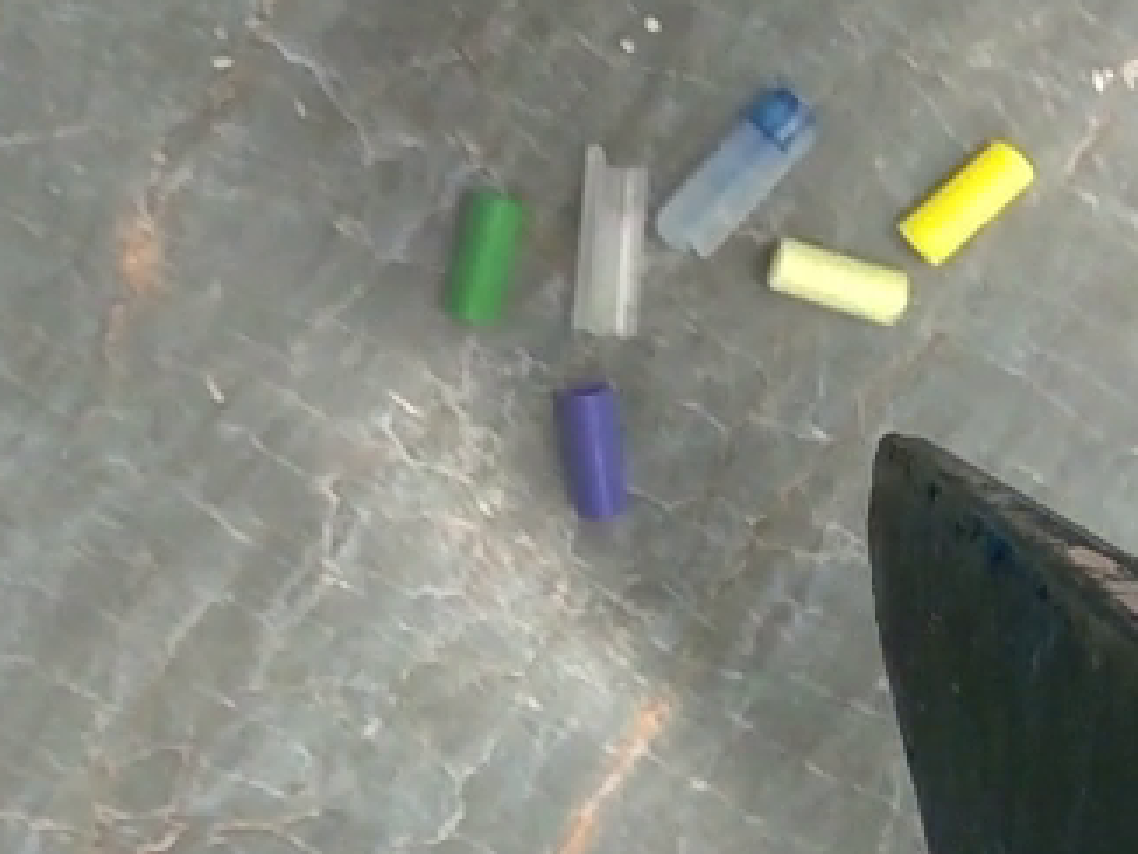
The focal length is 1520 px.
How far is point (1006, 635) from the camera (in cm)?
11.1
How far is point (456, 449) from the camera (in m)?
0.37
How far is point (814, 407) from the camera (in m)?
0.36
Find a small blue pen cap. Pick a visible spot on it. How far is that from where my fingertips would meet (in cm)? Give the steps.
Where the fingertips would meet: at (420, 471), depth ~ 14.9 cm
Small blue pen cap: at (586, 407), depth ~ 35.4 cm
Ahead = object depth - fingertip depth = 35.4 - 14.9 = 20.5 cm
Right of the fingertips ~ 3.6 cm
Down from the fingertips ~ 1.1 cm
Distance = sqrt(ahead**2 + right**2 + down**2) = sqrt(20.5**2 + 3.6**2 + 1.1**2) = 20.8 cm
